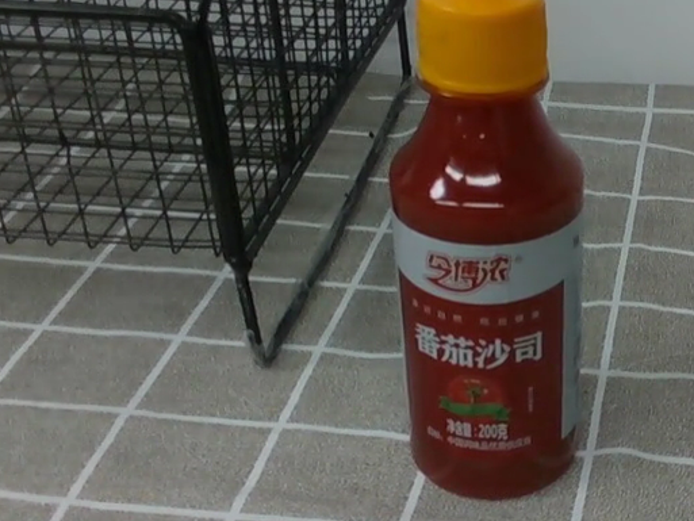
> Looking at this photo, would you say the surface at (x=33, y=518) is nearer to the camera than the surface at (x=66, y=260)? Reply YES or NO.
YES
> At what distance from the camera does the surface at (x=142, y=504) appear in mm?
About 362 mm.
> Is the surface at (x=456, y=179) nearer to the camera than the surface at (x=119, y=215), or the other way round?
I'd say the surface at (x=456, y=179).
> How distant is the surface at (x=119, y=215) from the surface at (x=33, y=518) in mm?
It comes to 167 mm.
